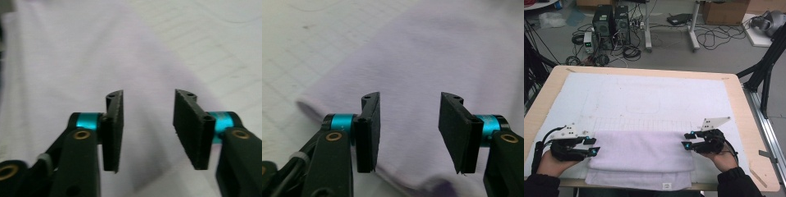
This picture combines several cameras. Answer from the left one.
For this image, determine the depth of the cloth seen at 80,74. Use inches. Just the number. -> 8.3
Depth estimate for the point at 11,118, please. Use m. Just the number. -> 0.190
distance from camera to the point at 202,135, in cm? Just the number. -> 7.5
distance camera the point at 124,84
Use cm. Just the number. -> 19.1
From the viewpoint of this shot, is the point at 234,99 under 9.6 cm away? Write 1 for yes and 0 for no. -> 0
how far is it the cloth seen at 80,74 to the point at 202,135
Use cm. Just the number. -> 16.9
